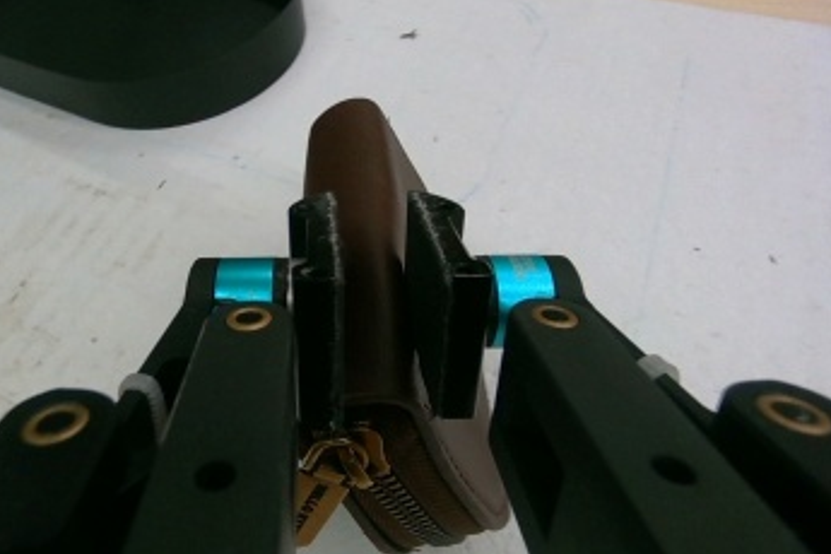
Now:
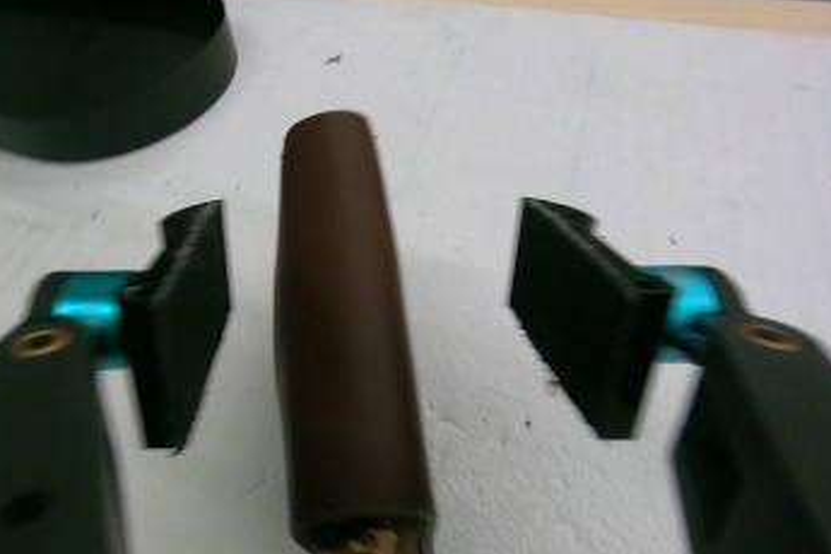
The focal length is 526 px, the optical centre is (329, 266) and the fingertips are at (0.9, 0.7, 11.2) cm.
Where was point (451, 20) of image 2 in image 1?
[534, 0]
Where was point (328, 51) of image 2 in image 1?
[403, 26]
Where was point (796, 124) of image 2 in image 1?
out of view
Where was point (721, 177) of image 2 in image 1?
[825, 192]
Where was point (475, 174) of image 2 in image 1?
[561, 172]
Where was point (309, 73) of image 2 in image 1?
[382, 48]
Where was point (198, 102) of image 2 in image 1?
[267, 73]
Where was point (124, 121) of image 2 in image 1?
[193, 89]
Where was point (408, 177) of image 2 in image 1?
[490, 169]
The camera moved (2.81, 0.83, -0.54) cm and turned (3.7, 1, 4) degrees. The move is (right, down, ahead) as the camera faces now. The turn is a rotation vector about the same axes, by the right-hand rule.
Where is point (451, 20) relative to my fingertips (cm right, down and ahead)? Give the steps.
In image 1: (534, 0)
Lens distortion: small
Corrected for the turn = (534, 0) rotated by (-3.7, -1, -4) degrees = (500, 30)
Disparity in x = 500 - 451 = 49 px
Pixels from centre = 500 - 329 = 171 px
Depth = (focal length × move right - pixels from centre × move ahead) / disparity = (526 × 2.81 - 171 × (-0.54)) / 49 = (1478.06 - (-92.34)) / 49 = 1570.4 / 49 = 32.0 cm
Right of the camera ≈ 7.5 cm
Down from the camera ≈ -15.1 cm
Offset = (right, down, depth) - fingertips = (7.5, -15.1, 32.0) - (0.9, 0.7, 11.2) = (6.6, -15.8, 20.8) cm
Between the fingers? no
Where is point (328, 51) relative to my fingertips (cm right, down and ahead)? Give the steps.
In image 1: (403, 26)
Lens distortion: small
Corrected for the turn = (403, 26) rotated by (-3.7, -1, -4) degrees = (377, 62)
Disparity in x = 377 - 328 = 49 px
Pixels from centre = 377 - 329 = 48 px
Depth = (focal length × move right - pixels from centre × move ahead) / disparity = (526 × 2.81 - 48 × (-0.54)) / 49 = (1478.06 - (-25.92)) / 49 = 1503.98 / 49 = 30.7 cm
Right of the camera = (x - centre x) × depth / focal length = (328 - 329) × 30.7 / 526 = -0.1 cm
Down from the camera = (y - centre y) × depth / focal length = (51 - 266) × 30.7 / 526 = -12.5 cm
Offset = (right, down, depth) - fingertips = (-0.1, -12.5, 30.7) - (0.9, 0.7, 11.2) = (-1.0, -13.2, 19.5) cm
Between the fingers? no
